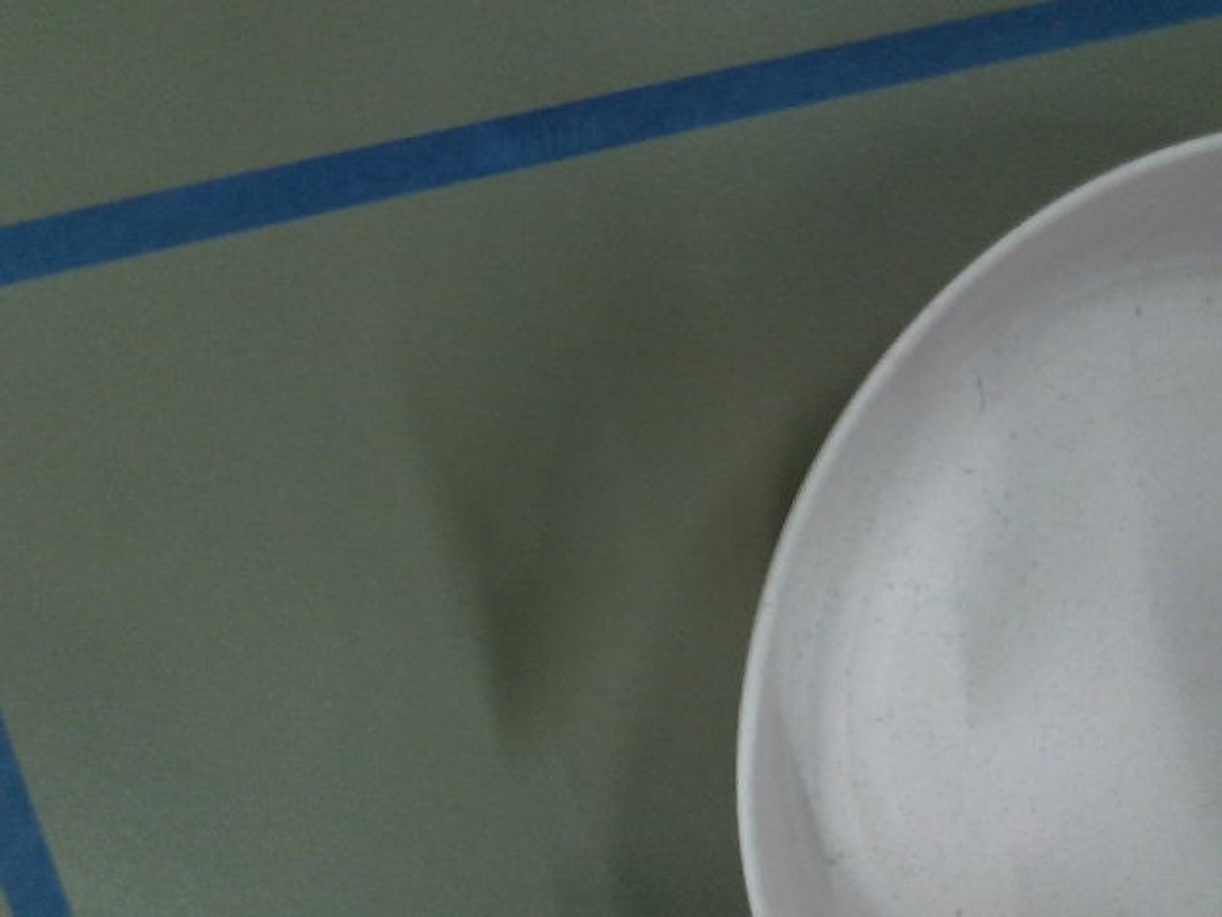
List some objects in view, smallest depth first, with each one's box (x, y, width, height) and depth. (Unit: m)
1. blue tape: [0, 0, 1222, 287]; 0.161 m
2. blue tape: [0, 716, 71, 201]; 0.165 m
3. white speckled bowl: [739, 136, 483, 781]; 0.180 m

